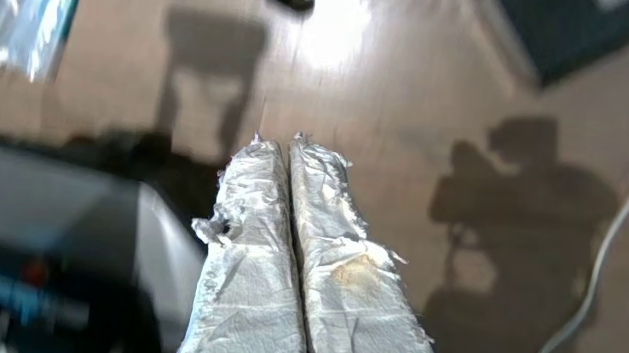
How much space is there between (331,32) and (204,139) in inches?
8.70

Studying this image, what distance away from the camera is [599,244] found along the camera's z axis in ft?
2.31

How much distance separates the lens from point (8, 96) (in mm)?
776

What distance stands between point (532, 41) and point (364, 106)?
0.23 metres

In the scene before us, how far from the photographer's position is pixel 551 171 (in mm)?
694

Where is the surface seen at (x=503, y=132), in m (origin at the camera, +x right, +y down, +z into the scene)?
(0.222, -0.052, 0.692)

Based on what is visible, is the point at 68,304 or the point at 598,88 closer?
the point at 68,304

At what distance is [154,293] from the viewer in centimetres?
51.6

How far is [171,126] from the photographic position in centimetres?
75.0

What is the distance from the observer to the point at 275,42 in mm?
710

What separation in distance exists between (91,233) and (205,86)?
29.3cm

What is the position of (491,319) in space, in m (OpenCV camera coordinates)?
(0.227, 0.187, 0.745)

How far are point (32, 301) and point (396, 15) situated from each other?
52.9 centimetres

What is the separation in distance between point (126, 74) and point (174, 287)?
0.36 meters

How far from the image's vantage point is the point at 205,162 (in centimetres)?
75.4

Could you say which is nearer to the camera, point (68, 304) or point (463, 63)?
point (68, 304)

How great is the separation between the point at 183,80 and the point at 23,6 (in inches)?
9.68

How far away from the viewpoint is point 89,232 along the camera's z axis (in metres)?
0.51

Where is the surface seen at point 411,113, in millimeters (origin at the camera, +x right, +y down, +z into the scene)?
(117, -77, 703)

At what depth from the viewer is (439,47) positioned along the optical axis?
0.68 m

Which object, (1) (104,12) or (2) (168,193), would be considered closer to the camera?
(2) (168,193)
